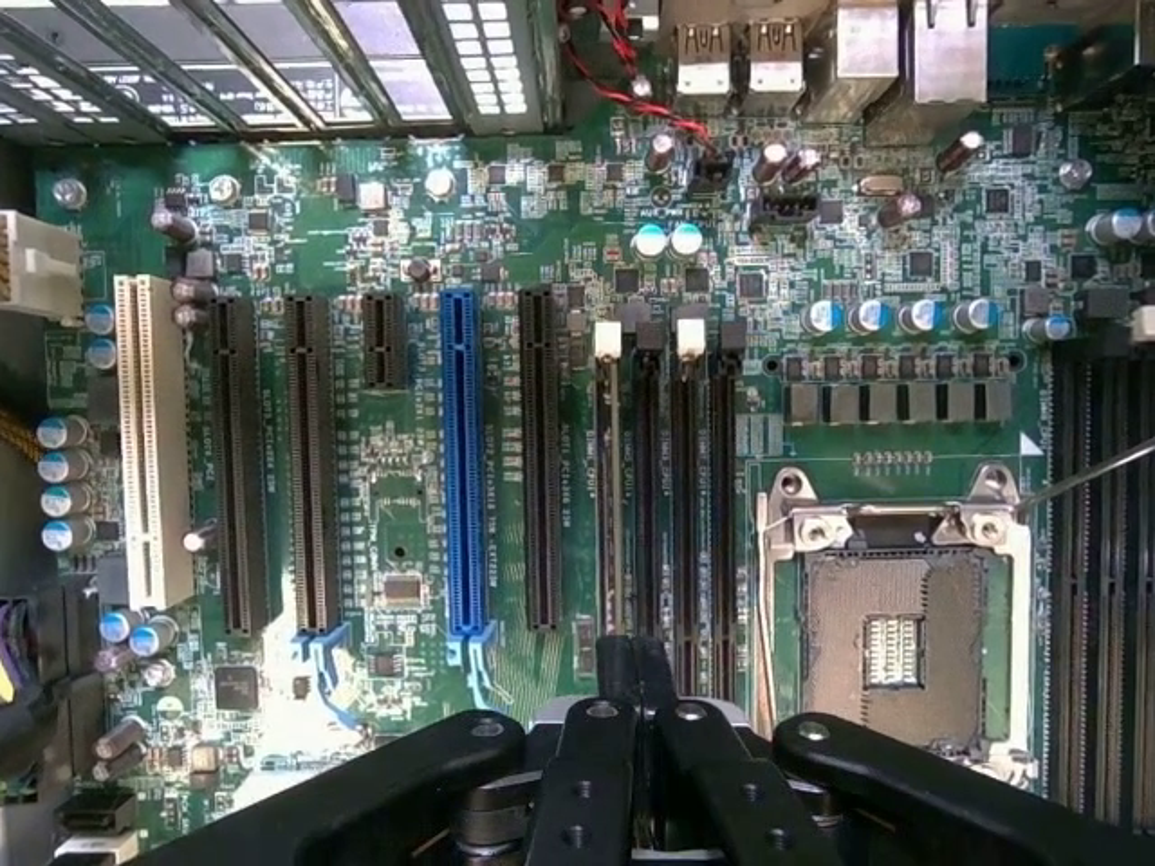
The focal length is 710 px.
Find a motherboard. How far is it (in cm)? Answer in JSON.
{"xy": [498, 401], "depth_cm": 19.3}
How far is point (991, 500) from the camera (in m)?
0.193
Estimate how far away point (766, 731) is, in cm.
19.4
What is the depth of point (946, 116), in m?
0.168
